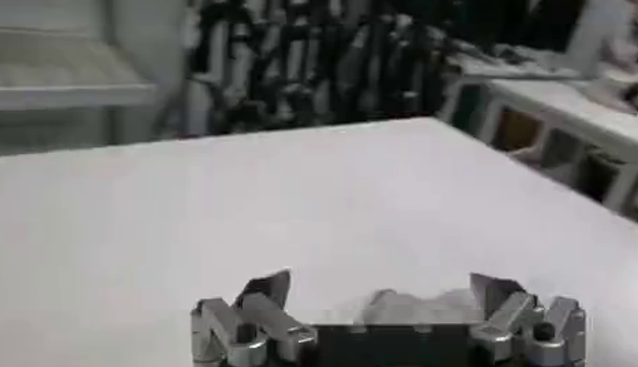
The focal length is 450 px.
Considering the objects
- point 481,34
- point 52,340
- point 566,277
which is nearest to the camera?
point 52,340

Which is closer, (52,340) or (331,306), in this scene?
(52,340)

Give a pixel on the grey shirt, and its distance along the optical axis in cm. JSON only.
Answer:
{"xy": [401, 307], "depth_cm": 40.3}

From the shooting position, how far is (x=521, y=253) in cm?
55.0

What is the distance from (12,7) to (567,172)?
267.4 cm

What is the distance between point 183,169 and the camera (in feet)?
1.88

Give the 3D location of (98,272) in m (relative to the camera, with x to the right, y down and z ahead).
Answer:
(-0.186, 0.075, 0.397)

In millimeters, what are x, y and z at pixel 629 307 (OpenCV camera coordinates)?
(357, 143, 491)

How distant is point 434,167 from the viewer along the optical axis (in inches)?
29.22

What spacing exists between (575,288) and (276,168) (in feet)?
1.33

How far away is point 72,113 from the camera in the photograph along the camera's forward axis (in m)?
1.21

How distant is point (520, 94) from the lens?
58.35 inches

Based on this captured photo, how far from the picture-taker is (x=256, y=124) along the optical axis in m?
1.24

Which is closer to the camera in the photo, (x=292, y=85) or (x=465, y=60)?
(x=292, y=85)

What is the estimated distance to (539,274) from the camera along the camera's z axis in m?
0.51

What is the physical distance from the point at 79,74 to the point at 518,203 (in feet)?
2.88

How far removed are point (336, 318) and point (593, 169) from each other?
2666 millimetres

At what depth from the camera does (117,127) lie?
1.29 m
